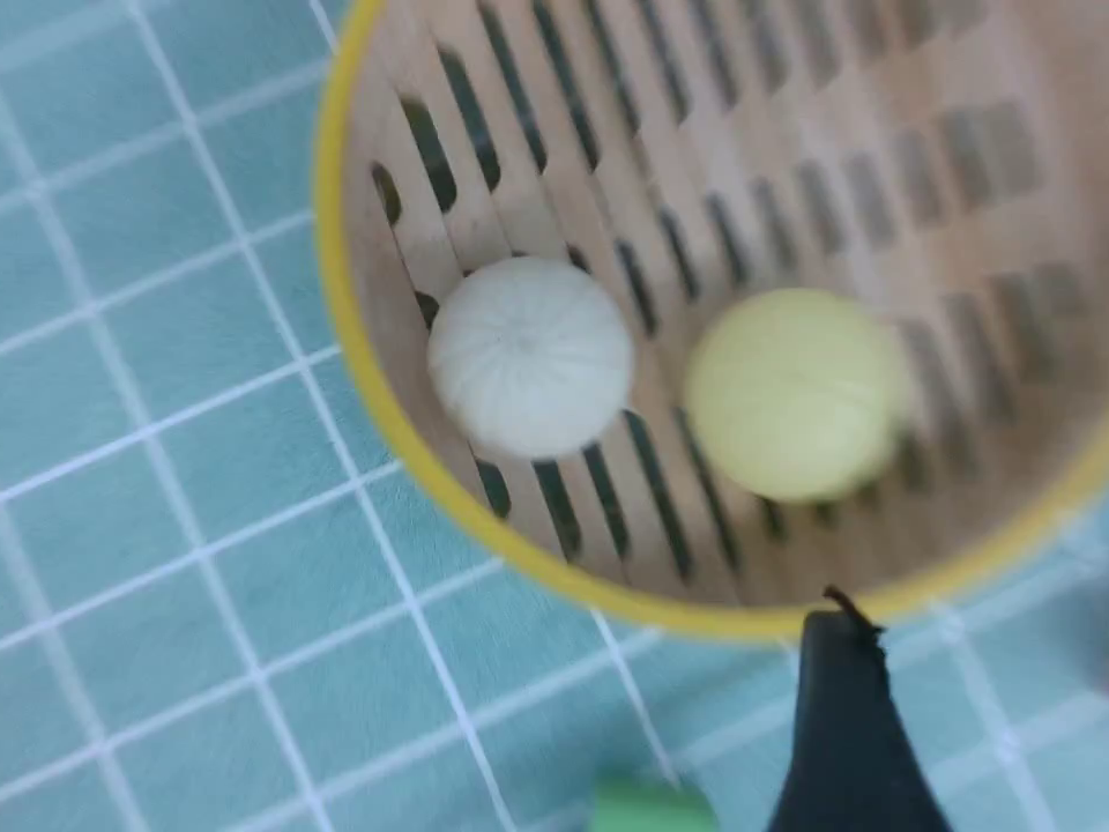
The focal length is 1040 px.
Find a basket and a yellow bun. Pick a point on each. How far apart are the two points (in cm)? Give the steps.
Basket: at (920, 154), depth ≈ 31.1 cm
Yellow bun: at (796, 377), depth ≈ 26.5 cm
Gap across the image ≈ 8.1 cm
Depth gap = 31.1 - 26.5 = 4.6 cm
Distance = √(gap across the image² + depth gap²) = √(8.1² + 4.6²) = 9.3 cm
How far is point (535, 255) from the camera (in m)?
0.30
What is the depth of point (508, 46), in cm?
30.4
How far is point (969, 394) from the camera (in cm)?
30.4
